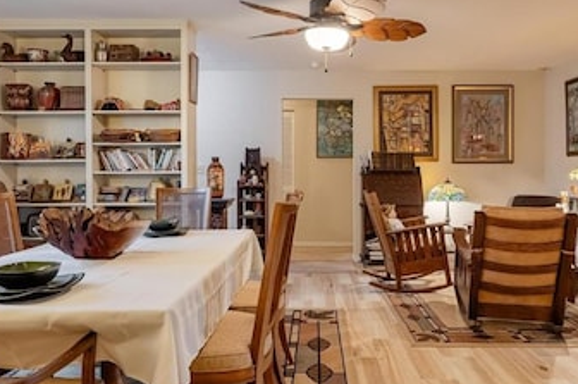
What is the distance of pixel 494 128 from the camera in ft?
19.5

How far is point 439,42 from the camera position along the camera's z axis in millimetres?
4567

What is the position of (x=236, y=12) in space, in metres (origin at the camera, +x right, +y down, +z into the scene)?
(-0.42, -1.46, 3.77)

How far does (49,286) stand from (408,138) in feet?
16.5

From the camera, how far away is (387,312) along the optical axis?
385 centimetres

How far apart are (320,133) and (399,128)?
1.45 m

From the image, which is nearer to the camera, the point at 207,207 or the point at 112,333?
the point at 112,333

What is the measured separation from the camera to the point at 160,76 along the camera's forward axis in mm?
4538

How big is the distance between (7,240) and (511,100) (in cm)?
567

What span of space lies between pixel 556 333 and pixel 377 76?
367 cm

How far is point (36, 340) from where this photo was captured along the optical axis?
4.62 feet

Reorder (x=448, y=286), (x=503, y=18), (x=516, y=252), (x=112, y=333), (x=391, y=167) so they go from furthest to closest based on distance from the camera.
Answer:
(x=391, y=167)
(x=448, y=286)
(x=503, y=18)
(x=516, y=252)
(x=112, y=333)

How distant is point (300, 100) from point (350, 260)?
229 centimetres

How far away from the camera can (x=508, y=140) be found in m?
5.95

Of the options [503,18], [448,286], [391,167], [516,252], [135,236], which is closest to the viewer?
[135,236]

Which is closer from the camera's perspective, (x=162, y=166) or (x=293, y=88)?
(x=162, y=166)

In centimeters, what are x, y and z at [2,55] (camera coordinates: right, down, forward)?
(-255, -123, 428)

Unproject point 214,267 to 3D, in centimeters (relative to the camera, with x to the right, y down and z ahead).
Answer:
(-29, 30, 193)

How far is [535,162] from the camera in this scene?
5.99 meters

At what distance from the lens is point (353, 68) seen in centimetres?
576

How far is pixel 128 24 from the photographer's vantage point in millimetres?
4104

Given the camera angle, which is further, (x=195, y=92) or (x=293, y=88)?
(x=293, y=88)

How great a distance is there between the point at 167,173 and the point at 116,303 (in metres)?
3.03
